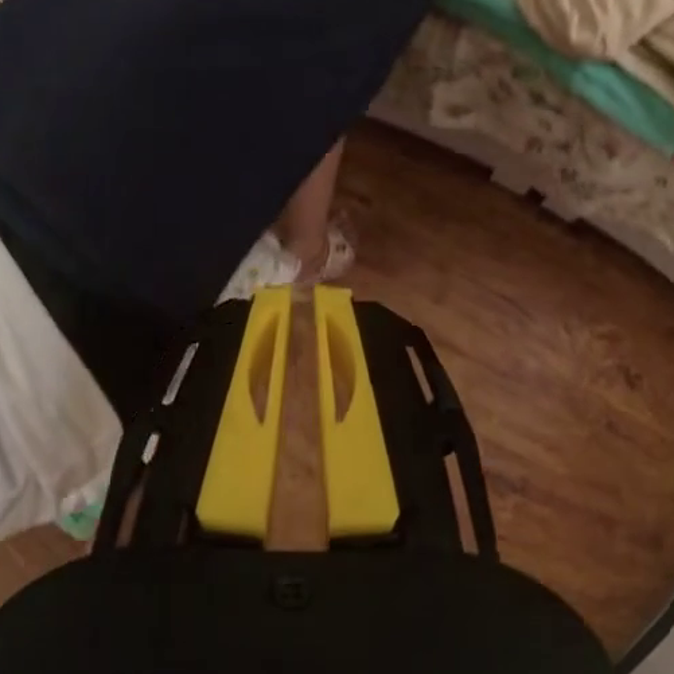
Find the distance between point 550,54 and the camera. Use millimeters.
roughly 249 millimeters
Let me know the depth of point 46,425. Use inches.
roughly 7.2 inches
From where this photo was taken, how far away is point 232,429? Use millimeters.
roughly 75 millimeters
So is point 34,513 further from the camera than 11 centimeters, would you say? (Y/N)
Y
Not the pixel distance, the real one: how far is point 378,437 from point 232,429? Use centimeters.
roughly 3.0 centimeters
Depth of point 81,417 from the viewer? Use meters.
roughly 0.204 meters
